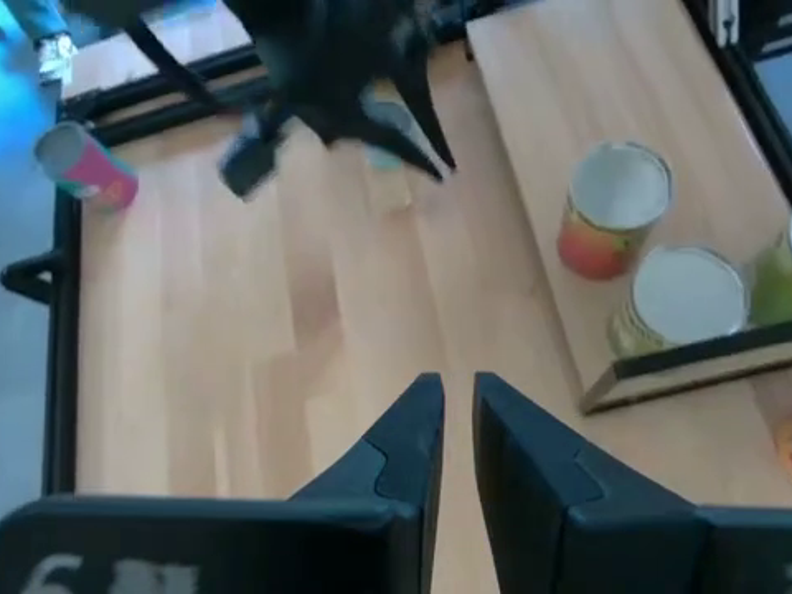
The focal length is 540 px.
State whether the red-and-orange can seen at [619, 198] appears to the left or right of the gripper in the photo.
Answer: Right
To move the white-topped can seen at [685, 307] onto the spot where the red-and-orange can seen at [619, 198] is, which way and how far in camera left/right, up/down and forward/back?
Answer: Left 29 mm, then up 73 mm, then forward 31 mm
